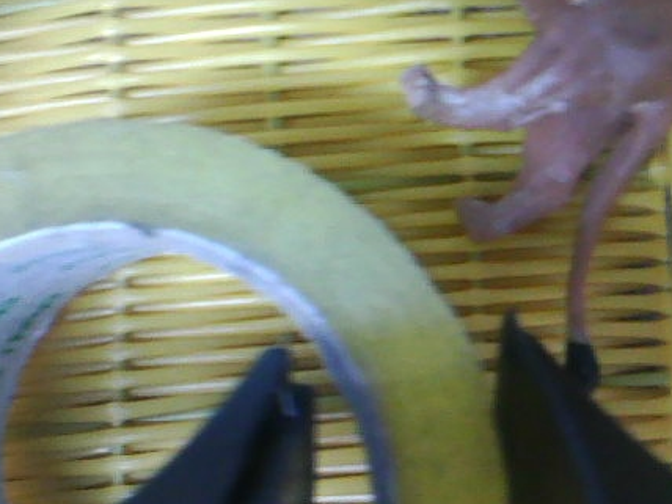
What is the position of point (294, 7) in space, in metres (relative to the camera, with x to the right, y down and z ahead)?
(-0.009, -0.051, 0.159)

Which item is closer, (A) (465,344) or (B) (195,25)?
(A) (465,344)

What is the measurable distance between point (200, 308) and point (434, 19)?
0.250ft

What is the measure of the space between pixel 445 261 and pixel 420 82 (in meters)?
0.041

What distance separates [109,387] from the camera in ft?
0.536

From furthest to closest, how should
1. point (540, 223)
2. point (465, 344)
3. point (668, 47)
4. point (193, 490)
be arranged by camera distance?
point (540, 223) > point (668, 47) > point (465, 344) > point (193, 490)

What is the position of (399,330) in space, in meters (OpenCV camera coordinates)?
(0.009, 0.011, 0.106)

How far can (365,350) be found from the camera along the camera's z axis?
0.106 metres

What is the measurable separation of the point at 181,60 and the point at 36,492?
3.59 inches

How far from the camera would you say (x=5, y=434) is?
0.163 meters

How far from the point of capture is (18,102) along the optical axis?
16.6 cm

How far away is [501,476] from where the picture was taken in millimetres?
96

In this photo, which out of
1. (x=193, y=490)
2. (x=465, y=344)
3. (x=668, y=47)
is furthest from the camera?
(x=668, y=47)

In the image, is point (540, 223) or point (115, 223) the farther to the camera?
point (540, 223)

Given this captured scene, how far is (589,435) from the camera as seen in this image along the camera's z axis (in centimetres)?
8.4

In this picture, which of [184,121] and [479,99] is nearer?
[479,99]

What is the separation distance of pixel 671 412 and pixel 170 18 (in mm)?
128

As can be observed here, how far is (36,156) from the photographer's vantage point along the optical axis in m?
0.112

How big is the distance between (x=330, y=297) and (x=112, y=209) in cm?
3.3

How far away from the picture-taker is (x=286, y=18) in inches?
6.31

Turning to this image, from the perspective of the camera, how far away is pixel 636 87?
0.130m

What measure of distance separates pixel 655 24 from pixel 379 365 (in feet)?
0.247

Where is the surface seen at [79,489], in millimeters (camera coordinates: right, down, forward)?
(-51, 47, 163)
